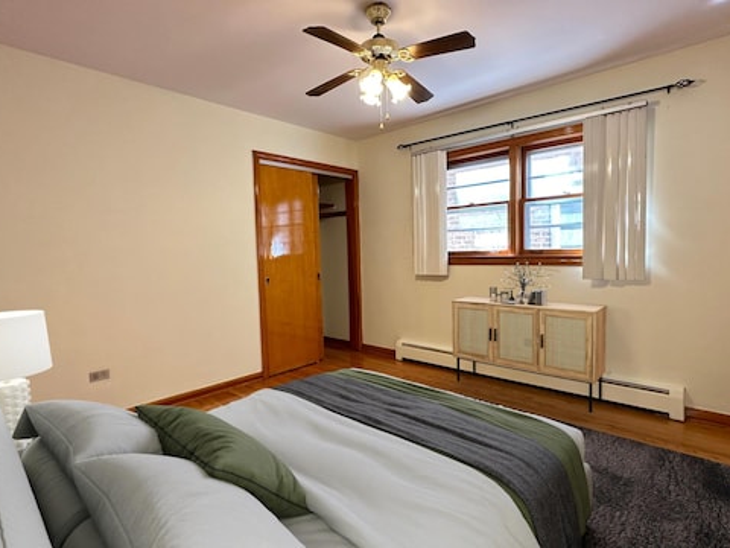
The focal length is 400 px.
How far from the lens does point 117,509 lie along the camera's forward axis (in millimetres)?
834

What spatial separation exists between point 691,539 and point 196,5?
3543mm

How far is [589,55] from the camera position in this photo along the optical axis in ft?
9.09

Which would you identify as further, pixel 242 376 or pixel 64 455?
pixel 242 376

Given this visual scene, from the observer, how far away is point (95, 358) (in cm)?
310

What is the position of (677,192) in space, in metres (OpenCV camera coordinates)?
(2.28, -0.59, 2.74)

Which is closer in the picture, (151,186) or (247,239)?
(151,186)

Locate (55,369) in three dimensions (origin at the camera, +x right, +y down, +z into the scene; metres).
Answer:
(-2.15, 0.66, 2.94)

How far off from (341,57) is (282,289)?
242 centimetres

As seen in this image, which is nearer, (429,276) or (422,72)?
(422,72)

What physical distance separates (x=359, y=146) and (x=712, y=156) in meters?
3.48

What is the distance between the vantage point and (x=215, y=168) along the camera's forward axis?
3.74m

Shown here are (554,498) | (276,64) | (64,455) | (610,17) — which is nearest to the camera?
(64,455)

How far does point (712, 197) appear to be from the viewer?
2.61 metres

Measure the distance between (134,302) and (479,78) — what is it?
328cm

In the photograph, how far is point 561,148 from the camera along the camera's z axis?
3382 mm

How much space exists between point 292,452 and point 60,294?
2498 mm

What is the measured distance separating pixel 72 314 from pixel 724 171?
467 centimetres

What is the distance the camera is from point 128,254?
3257 mm

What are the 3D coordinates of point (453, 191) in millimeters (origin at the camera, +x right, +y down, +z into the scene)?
(970, -890, 4217)

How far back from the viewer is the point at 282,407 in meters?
1.76

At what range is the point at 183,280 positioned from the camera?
141 inches

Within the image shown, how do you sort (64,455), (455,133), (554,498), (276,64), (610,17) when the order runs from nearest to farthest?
(64,455), (554,498), (610,17), (276,64), (455,133)
